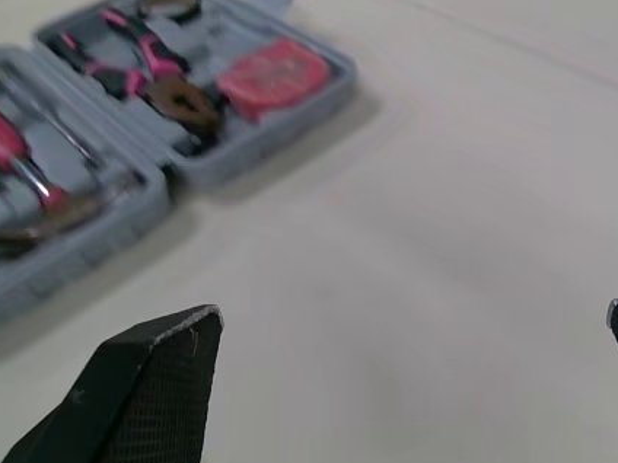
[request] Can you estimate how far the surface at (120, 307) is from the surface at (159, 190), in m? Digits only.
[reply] 0.060
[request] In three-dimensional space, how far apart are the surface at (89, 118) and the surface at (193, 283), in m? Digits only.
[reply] 0.130
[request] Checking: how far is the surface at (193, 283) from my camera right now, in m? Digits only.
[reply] 0.263
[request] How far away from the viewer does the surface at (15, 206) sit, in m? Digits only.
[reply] 0.289
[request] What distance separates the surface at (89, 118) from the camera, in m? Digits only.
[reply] 0.334
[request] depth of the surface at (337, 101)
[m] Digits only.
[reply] 0.328
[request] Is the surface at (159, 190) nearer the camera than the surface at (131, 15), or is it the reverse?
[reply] surface at (159, 190)
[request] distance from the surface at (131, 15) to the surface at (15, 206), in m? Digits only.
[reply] 0.195
